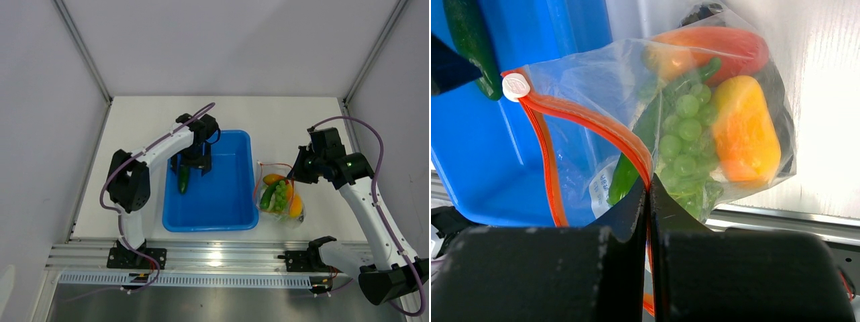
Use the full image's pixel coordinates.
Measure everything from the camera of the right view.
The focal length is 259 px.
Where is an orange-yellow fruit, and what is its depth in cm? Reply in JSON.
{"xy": [746, 128], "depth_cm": 24.4}
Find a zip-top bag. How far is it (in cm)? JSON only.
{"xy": [632, 88], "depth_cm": 25.2}
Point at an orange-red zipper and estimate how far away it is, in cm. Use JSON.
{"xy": [592, 121], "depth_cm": 14.7}
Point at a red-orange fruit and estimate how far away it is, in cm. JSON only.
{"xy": [712, 48], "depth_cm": 24.9}
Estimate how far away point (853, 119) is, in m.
0.281
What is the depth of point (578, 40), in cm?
25.3
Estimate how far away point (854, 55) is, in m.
0.262
